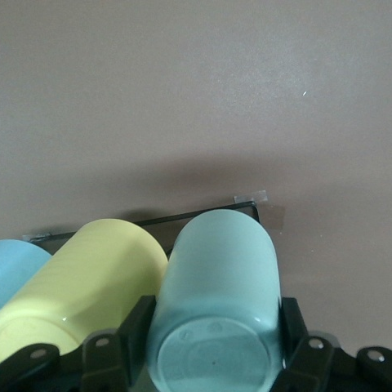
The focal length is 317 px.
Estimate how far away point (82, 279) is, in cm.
16.3
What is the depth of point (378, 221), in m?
0.306
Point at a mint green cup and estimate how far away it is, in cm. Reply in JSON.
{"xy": [215, 303], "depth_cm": 12.6}
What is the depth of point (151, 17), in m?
0.262
